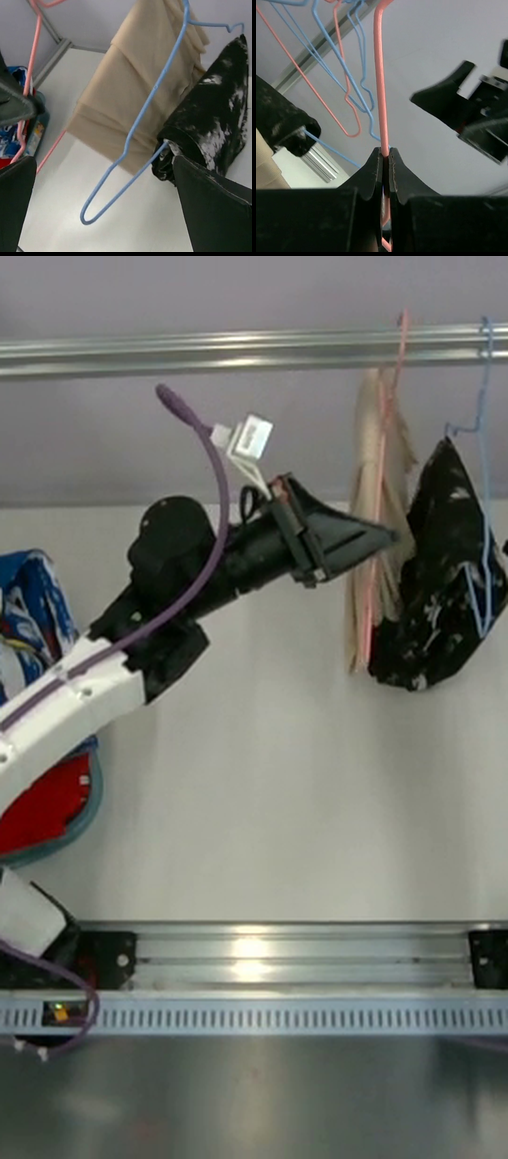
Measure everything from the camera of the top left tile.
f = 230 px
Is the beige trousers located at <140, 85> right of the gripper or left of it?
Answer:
The answer is right.
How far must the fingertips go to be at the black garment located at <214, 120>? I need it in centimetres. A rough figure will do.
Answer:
Close to 21 cm.
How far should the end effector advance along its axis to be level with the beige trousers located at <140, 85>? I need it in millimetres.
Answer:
About 197 mm.
